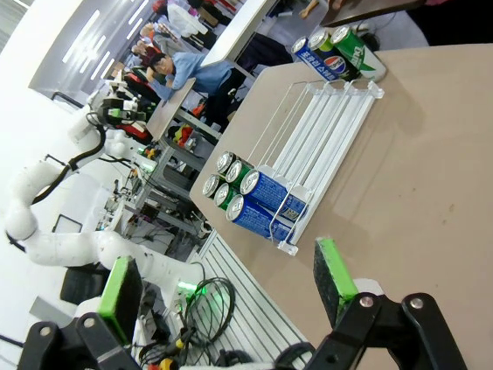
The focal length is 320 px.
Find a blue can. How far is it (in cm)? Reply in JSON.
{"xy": [258, 186], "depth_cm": 55.8}
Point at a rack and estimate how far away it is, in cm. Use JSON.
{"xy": [304, 155], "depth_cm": 71.7}
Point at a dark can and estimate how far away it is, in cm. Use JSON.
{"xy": [300, 50], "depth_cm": 72.1}
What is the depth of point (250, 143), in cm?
99.8
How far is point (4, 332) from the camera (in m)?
2.549
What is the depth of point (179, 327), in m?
1.023
